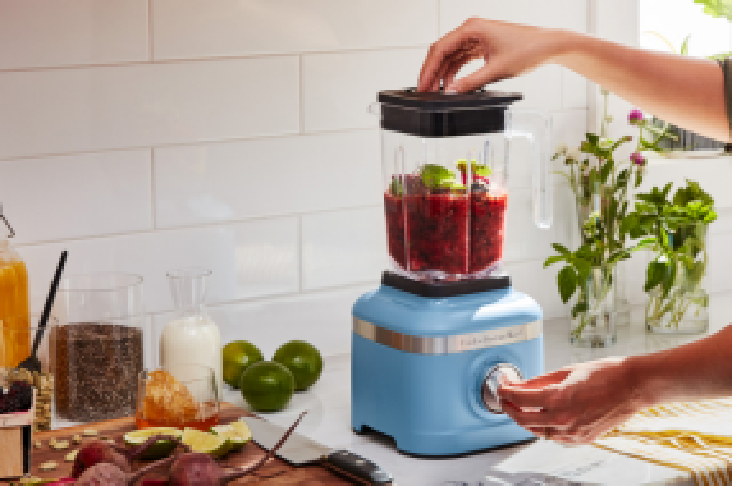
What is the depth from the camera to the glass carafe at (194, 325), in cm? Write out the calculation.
Edges: (170, 271), (220, 383)
Actual size across the view: about 16.5 cm
Size in the image = sqrt((220 - 170)^2 + (383 - 271)^2) = 123 px
Focal length: about 1280 px
Distance = focal length * actual size / size in the image = 1280 * 16.5 / 123 = 171.7 cm
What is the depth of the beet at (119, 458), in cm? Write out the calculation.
Edges: (73, 459), (177, 446)
Actual size across the view: about 11.3 cm
Size in the image = sqrt((177 - 73)^2 + (459 - 446)^2) = 105 px
Distance = focal length * actual size / size in the image = 1280 * 11.3 / 105 = 137.8 cm
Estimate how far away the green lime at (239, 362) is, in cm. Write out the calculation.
Edges: (238, 339), (238, 387)
Actual size across the view: about 6.8 cm
Size in the image = 387 - 339 = 48 px
Distance = focal length * actual size / size in the image = 1280 * 6.8 / 48 = 181.3 cm
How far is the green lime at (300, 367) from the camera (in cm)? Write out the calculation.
Edges: (286, 341), (315, 382)
Actual size across the view: about 7.2 cm
Size in the image = sqrt((315 - 286)^2 + (382 - 341)^2) = 50 px
Distance = focal length * actual size / size in the image = 1280 * 7.2 / 50 = 184.3 cm
